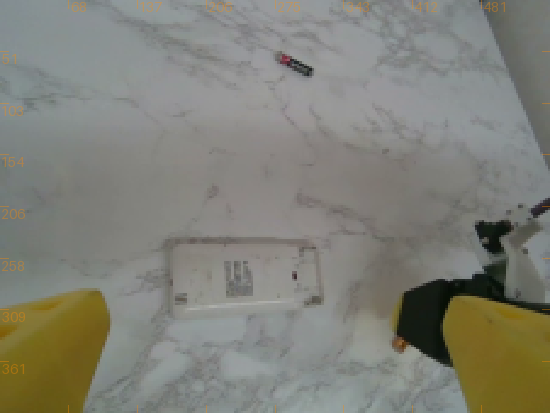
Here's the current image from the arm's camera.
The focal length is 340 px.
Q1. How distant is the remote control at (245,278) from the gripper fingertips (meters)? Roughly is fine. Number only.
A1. 0.16

